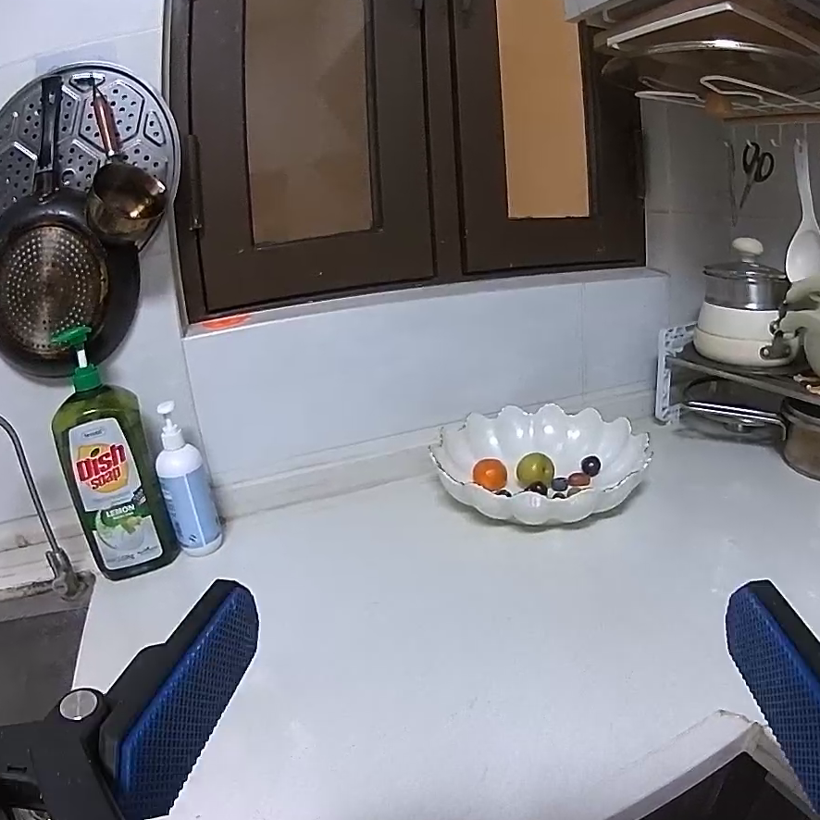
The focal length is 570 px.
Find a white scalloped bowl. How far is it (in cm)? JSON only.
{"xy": [510, 434], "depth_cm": 84.2}
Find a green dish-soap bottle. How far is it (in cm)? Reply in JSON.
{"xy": [105, 455], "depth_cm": 52.0}
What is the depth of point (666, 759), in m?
0.350
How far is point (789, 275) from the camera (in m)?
0.751
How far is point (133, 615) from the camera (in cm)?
50.7
